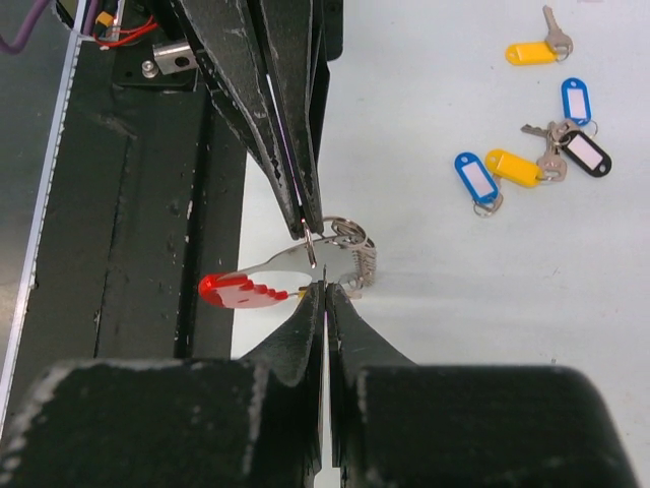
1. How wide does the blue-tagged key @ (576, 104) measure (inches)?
0.9 in.
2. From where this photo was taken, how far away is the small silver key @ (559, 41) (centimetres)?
36.2 cm.
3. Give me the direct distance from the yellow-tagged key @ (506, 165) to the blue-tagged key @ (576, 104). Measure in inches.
3.6 in.
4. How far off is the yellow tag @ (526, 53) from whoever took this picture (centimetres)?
35.7 cm.
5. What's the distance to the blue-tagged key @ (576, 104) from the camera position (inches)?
13.7 in.
